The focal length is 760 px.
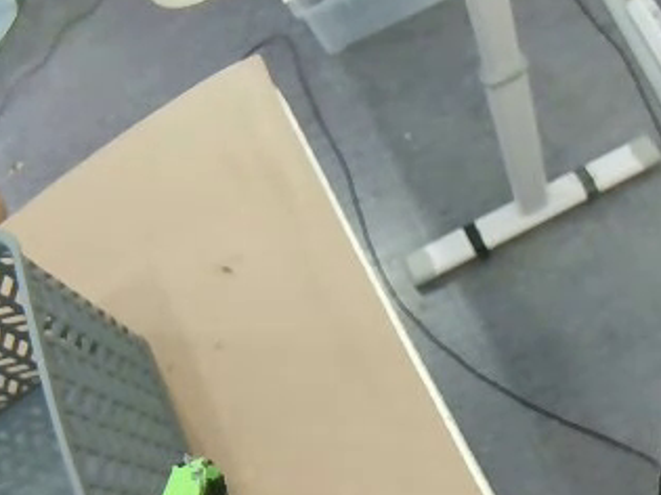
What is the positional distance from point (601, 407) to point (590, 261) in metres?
0.285

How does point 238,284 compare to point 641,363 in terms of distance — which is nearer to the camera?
point 238,284

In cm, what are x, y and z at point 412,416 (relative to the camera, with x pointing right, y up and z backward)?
(4.4, -9.3, -40.9)

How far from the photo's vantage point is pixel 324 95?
5.613ft

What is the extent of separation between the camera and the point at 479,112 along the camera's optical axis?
156.9 centimetres

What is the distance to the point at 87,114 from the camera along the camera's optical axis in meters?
1.906

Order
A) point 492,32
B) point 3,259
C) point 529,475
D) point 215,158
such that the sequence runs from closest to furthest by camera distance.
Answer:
1. point 3,259
2. point 215,158
3. point 492,32
4. point 529,475

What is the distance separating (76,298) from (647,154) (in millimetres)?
1262

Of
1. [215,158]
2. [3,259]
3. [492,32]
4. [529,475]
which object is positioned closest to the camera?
[3,259]

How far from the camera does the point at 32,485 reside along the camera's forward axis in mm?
462

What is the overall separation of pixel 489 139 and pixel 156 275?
3.761 feet

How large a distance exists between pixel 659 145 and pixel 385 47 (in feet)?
2.198

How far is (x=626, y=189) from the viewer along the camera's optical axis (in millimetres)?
1403

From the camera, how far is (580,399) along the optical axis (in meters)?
1.254

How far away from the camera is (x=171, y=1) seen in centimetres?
62.4

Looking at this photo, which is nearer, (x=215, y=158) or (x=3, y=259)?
(x=3, y=259)

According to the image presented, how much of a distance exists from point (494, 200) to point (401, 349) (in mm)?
1085

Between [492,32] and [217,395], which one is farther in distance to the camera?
[492,32]

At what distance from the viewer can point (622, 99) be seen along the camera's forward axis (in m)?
1.484

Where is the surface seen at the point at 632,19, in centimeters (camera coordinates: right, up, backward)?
(66.1, 52.4, -156.7)

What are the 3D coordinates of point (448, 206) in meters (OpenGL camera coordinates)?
(0.230, 0.082, -1.487)

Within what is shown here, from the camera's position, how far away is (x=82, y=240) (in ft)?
1.772

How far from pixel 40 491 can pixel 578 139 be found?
1285 mm
